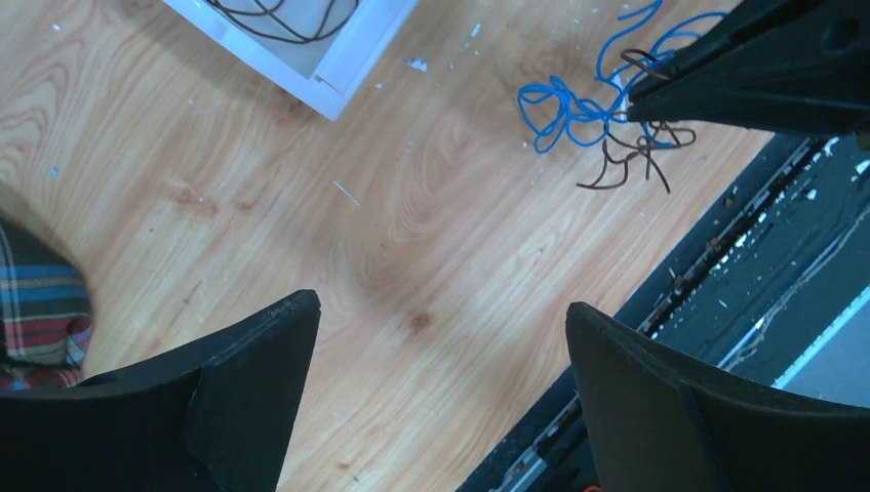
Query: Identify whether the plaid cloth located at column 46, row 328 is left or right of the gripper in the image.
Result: left
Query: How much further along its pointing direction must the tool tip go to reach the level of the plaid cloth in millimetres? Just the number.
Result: 45
